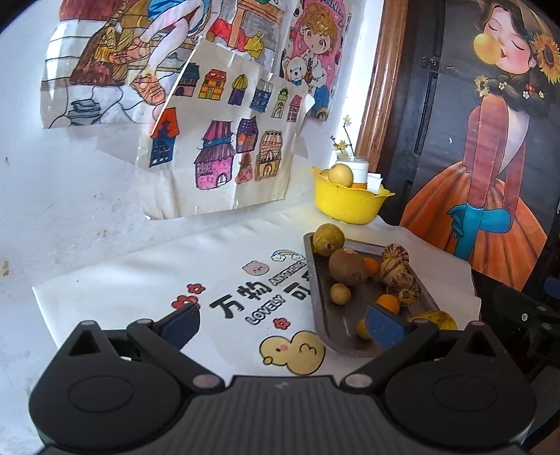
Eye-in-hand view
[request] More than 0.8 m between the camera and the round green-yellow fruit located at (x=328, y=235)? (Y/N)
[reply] N
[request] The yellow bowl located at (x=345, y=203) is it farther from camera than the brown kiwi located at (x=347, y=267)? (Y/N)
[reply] Y
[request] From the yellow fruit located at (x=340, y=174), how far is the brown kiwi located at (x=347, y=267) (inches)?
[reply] about 10 in
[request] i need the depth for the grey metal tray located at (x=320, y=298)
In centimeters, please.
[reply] about 31 cm
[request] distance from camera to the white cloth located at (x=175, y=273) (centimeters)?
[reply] about 31 cm
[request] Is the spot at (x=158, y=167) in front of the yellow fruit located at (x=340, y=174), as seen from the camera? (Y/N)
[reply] Y
